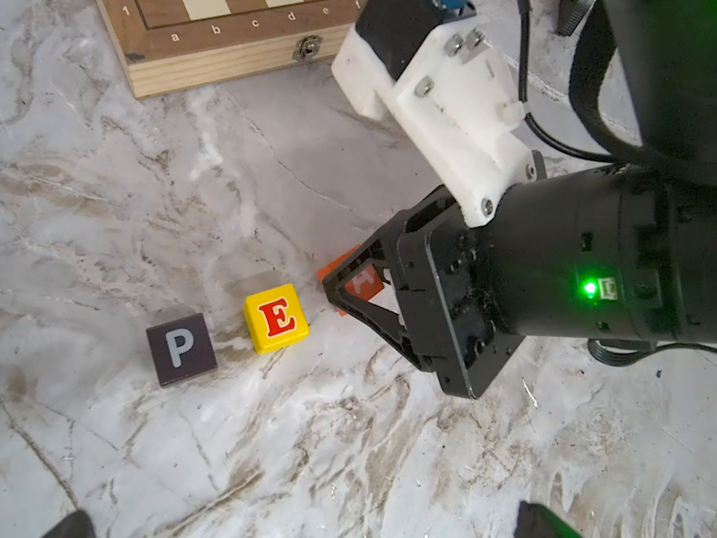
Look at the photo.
**Is the breadth of the block at (277, 324) smaller than 3 in? Reply YES or NO.**
YES

**Along the viewing direction, how far away is the block at (277, 324)? (in inches) Just the number.**
8.9

